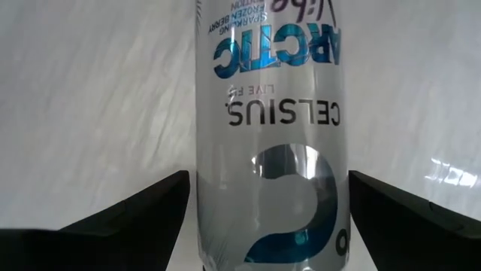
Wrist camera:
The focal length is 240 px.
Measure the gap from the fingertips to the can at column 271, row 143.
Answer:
Roughly 3.5 centimetres.
